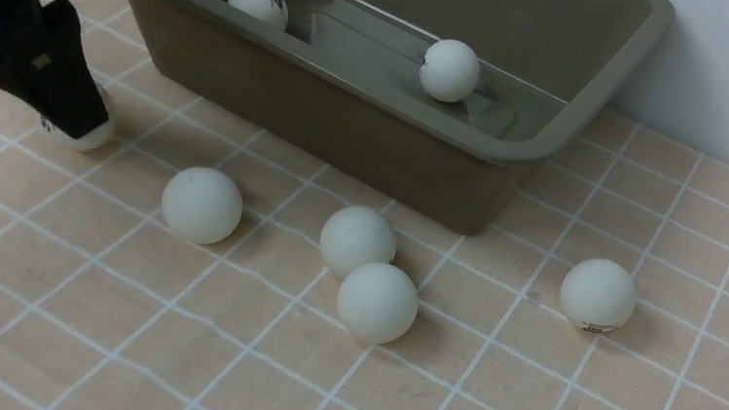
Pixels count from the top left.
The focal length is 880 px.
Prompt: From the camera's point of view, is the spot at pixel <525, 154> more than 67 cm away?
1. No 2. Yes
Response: 1

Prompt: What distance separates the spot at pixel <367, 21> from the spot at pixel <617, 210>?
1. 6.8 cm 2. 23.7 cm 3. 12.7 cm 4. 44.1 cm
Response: 2

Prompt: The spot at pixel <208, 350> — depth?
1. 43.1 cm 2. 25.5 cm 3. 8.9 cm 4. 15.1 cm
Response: 1

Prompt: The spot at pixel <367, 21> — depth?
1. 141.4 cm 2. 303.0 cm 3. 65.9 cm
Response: 3

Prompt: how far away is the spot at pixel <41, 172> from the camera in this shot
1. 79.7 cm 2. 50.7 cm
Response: 2

